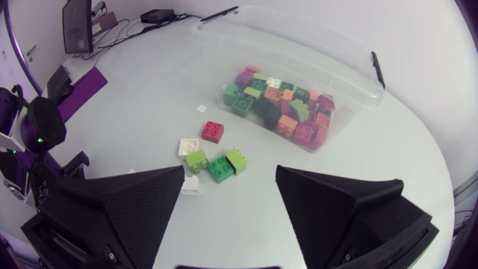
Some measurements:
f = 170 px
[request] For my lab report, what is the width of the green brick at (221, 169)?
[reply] Approximately 3.1 cm.
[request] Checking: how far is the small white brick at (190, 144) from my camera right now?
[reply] Approximately 28.5 cm.
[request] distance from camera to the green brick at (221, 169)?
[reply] Approximately 25.9 cm.
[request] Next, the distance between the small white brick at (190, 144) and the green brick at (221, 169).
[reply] Approximately 7.1 cm.
